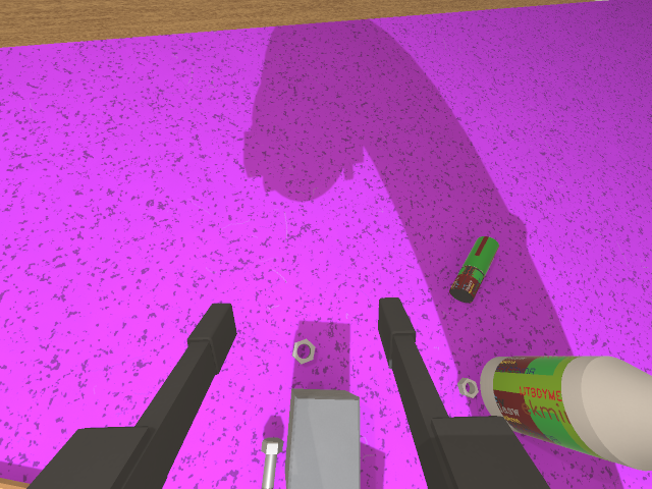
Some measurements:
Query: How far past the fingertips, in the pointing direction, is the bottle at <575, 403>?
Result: ~1.7 cm.
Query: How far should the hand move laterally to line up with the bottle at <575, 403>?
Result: Right by 15.3 cm.
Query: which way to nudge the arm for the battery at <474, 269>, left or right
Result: Right.
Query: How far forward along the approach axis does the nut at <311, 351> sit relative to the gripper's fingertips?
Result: ~7.0 cm.
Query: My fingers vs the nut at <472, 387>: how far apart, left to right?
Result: Right by 13.1 cm.
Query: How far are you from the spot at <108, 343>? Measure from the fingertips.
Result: ~17.5 cm.
